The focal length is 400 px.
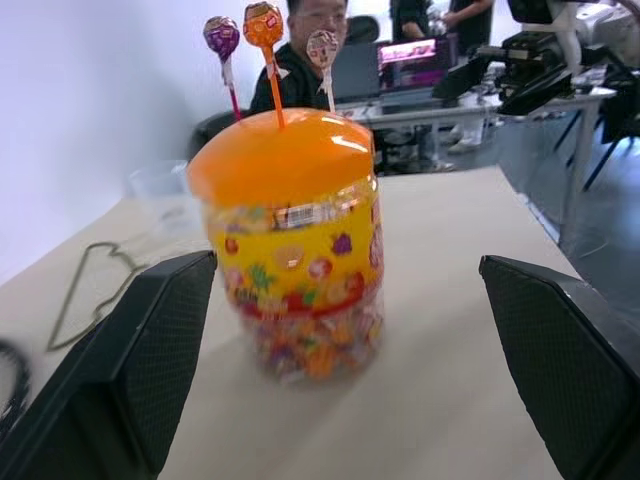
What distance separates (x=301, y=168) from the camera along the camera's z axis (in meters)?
0.256

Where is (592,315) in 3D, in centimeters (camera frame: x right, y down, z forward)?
(4.6, 1.3, 6.6)

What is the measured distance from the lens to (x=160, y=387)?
0.222ft

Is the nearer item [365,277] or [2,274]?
[365,277]

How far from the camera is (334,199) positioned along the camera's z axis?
26.5cm

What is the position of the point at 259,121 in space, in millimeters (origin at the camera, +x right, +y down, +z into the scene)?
(-45, -90, 295)

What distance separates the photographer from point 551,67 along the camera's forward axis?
363 mm

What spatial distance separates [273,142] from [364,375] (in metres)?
0.197

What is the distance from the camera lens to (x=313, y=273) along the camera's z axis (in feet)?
0.925

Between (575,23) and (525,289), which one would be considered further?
(575,23)

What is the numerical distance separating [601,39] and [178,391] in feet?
1.542

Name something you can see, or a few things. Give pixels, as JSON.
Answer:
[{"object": "clear cup", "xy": [160, 189]}, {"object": "person", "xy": [299, 59]}]

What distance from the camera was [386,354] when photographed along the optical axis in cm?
33.8

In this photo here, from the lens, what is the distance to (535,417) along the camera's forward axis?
78 mm

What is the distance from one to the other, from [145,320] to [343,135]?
0.754ft

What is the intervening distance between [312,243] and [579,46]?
0.310m

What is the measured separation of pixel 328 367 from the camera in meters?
0.321

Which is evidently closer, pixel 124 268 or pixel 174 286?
pixel 174 286
